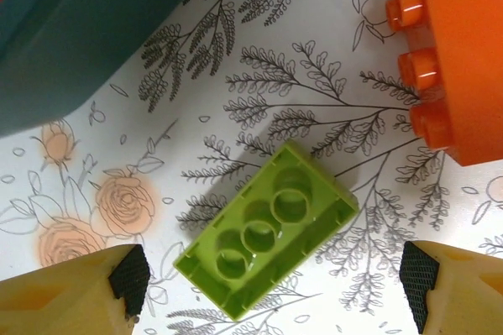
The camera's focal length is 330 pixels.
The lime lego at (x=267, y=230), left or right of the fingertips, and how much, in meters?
Left 0.002 m
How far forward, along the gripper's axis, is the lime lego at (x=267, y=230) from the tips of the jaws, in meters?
0.020 m
